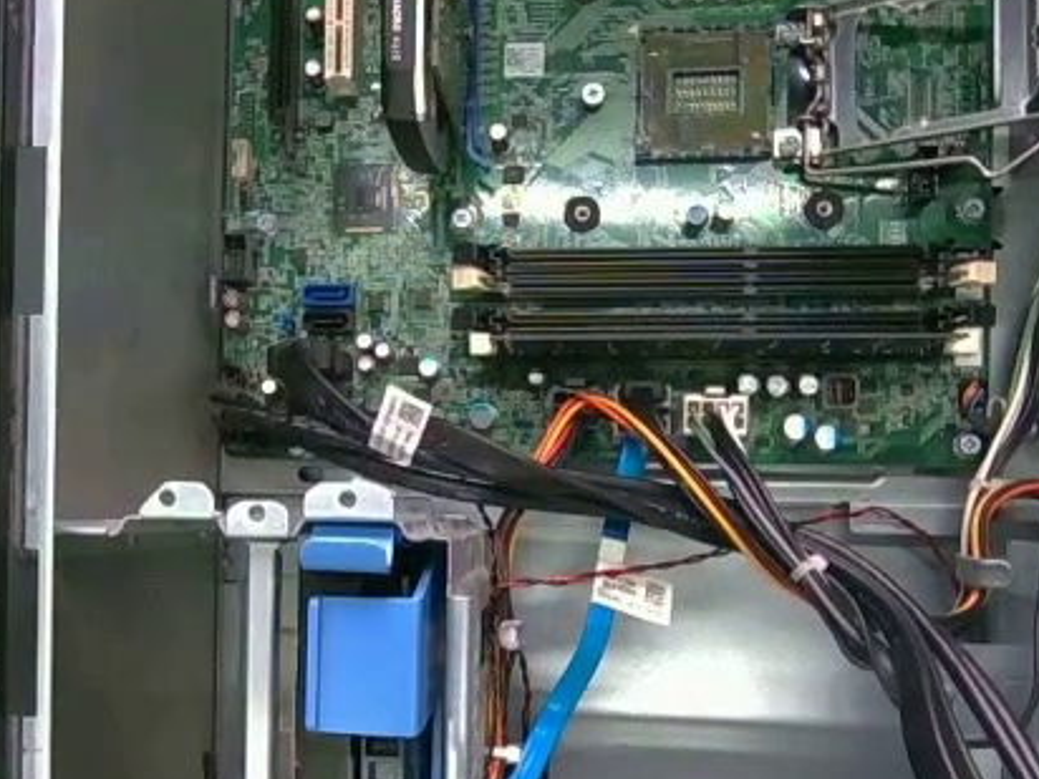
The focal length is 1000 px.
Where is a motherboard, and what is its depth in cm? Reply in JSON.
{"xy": [654, 147], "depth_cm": 32.1}
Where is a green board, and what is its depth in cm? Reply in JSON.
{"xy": [558, 61], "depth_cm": 32.8}
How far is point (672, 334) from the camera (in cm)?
30.8
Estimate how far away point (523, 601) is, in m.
0.340
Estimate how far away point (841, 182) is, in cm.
31.3
